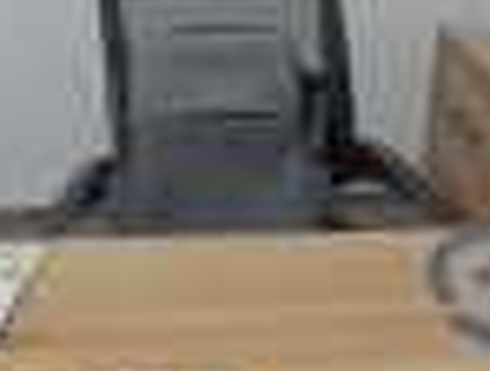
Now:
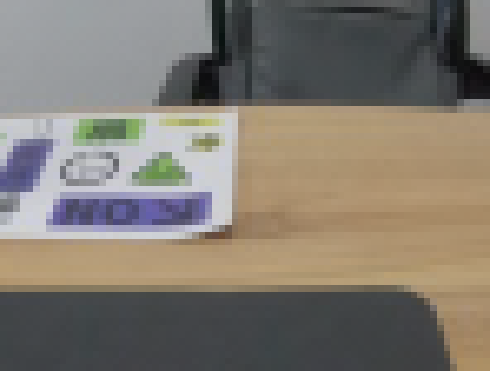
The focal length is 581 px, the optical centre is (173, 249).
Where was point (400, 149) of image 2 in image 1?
[149, 277]
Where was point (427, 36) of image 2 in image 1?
[298, 134]
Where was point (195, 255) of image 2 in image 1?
out of view
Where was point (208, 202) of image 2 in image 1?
out of view
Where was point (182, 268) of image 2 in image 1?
out of view
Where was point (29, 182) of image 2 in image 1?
out of view
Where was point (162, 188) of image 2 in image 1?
out of view
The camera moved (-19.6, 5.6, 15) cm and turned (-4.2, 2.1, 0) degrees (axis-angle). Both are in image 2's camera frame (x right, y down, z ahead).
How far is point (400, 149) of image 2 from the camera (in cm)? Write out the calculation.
Same point in image 1: (149, 277)
Lens distortion: too large to triangulate
Depth by eye: about 37.3 cm
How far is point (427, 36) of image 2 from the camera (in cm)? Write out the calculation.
Same point in image 1: (298, 134)
Lens distortion: too large to triangulate
Depth by eye: about 72.3 cm
